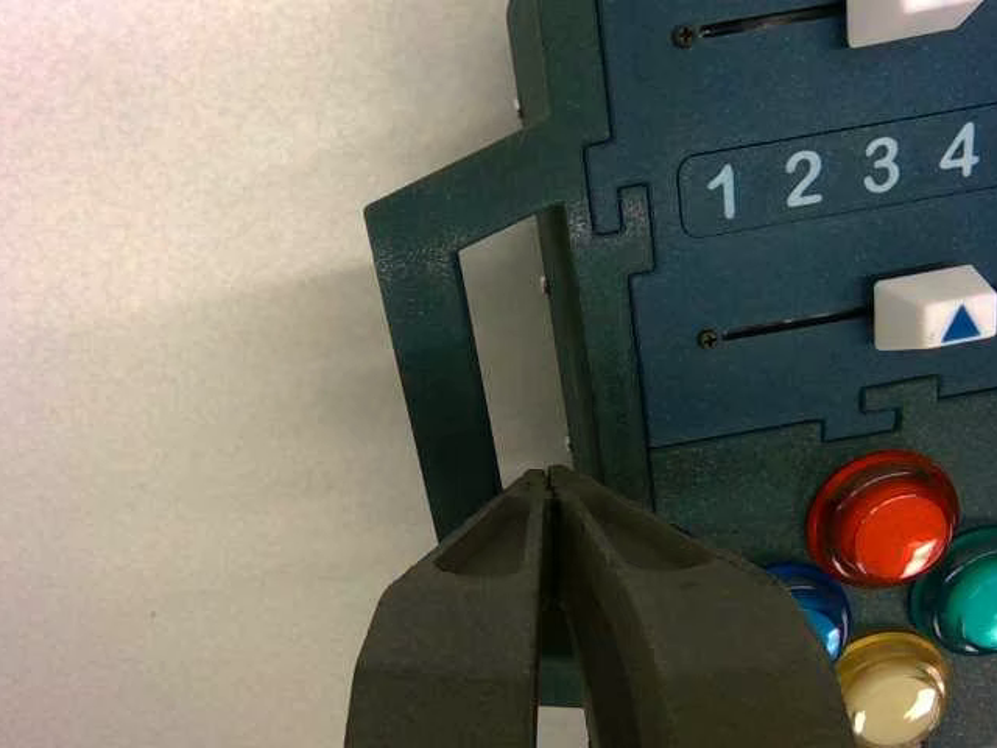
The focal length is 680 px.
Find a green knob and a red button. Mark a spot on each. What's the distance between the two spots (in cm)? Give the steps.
Green knob: at (983, 599), depth ≈ 14.7 cm
Red button: at (882, 515), depth ≈ 13.9 cm
Gap across the image ≈ 3.4 cm
Depth gap = 14.7 - 13.9 = 0.8 cm
Straight-line distance = √(gap across the image² + depth gap²) = √(3.4² + 0.8²) = 3.5 cm
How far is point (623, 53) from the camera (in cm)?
11.9
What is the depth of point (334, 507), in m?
0.24
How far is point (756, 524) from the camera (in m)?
0.15
